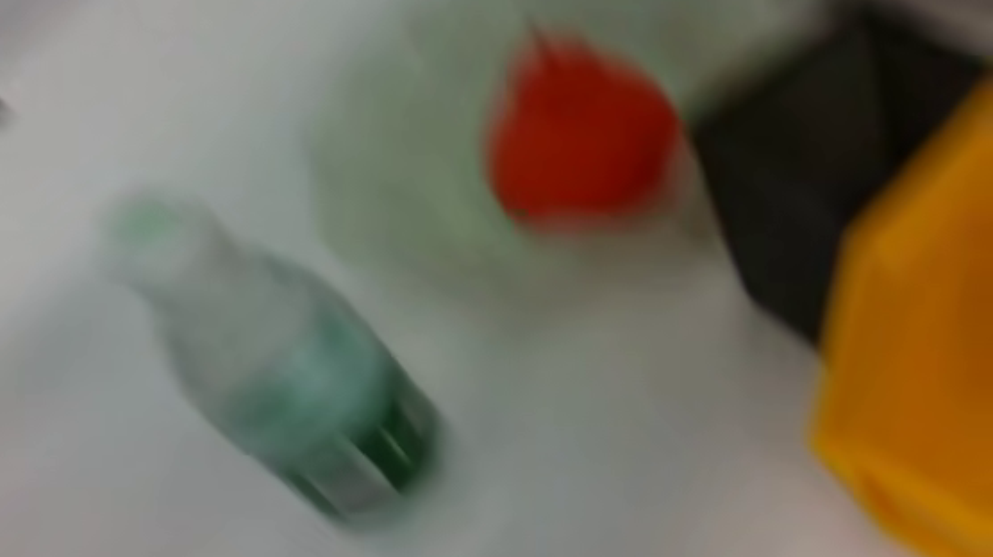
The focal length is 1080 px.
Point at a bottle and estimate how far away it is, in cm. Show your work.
Position in the image: (279, 363)
Edge pixels: (209, 420), (321, 279)
Size in pixels = √((321 − 209)² + (420 − 279)²) = 180 px
Physical size ≈ 5.6 cm
Depth = focal length × physical size ÷ size in pixels = 1080 × 5.6 ÷ 180 = 33.6 cm
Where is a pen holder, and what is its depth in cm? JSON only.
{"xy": [788, 184], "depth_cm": 31.1}
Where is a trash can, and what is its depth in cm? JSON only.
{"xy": [922, 399], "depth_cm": 32.9}
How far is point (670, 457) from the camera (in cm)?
38.0
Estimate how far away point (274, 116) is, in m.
0.604
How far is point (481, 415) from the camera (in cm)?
42.2
